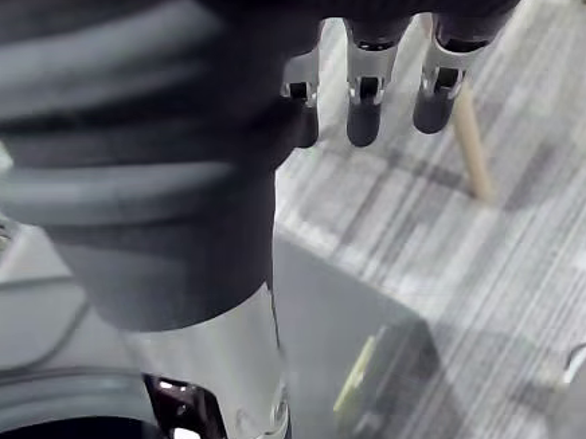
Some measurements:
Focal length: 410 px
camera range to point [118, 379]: 9.0 inches
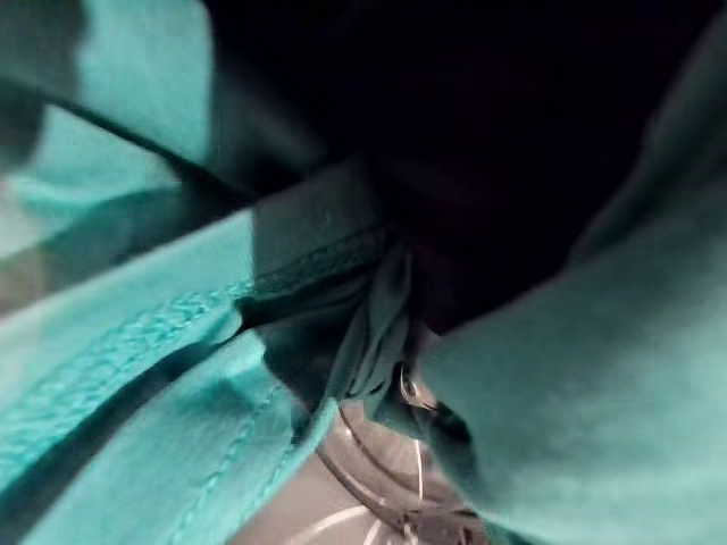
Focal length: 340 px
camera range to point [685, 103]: 1.5 inches
